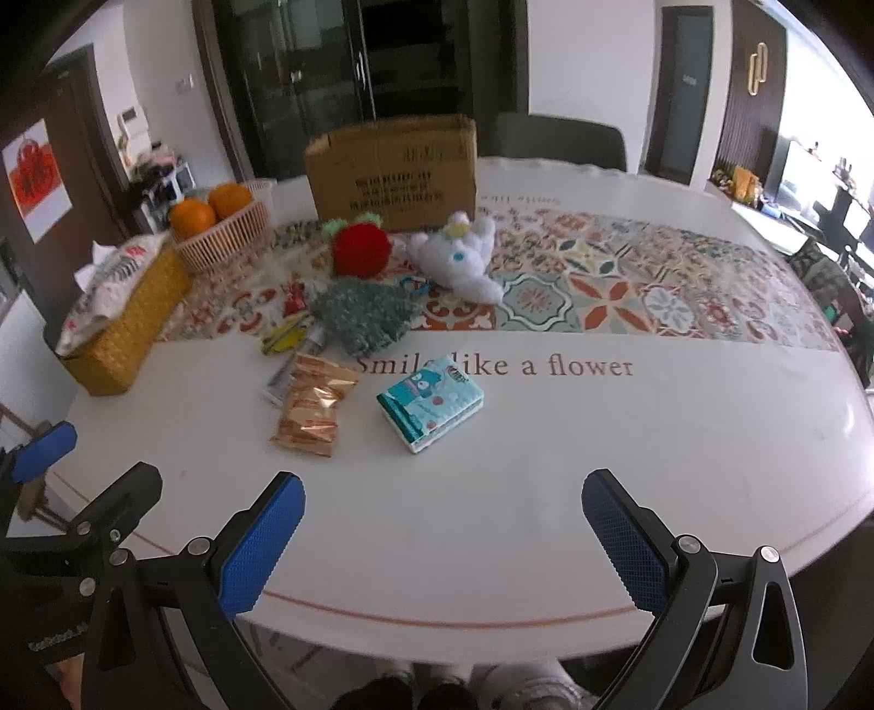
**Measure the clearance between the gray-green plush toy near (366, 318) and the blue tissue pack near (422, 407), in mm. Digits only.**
42

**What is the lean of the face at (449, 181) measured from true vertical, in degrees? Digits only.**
1

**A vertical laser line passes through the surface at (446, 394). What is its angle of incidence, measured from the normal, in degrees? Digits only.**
5

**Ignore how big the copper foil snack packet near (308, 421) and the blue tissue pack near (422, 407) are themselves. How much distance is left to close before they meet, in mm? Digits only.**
26

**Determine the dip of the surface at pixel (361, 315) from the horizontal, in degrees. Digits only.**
13

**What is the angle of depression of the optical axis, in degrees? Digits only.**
50

